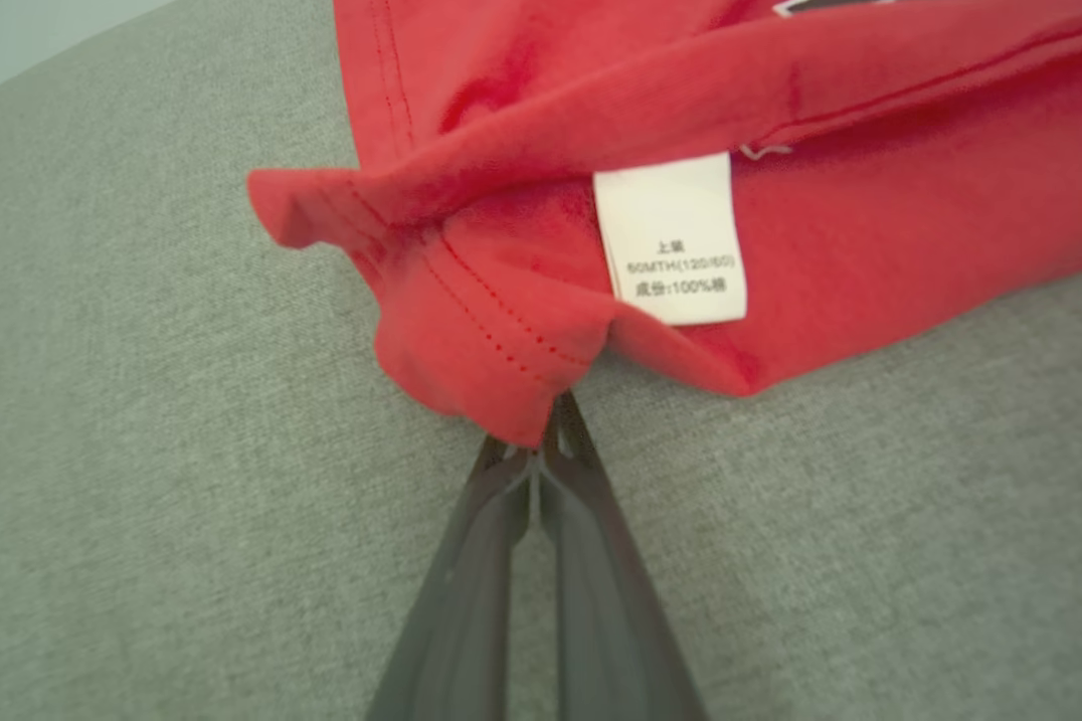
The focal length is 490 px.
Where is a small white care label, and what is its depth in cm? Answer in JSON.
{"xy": [671, 238], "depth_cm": 9.5}
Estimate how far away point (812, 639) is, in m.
0.081
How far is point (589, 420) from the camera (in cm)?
9.7
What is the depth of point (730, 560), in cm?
8.6
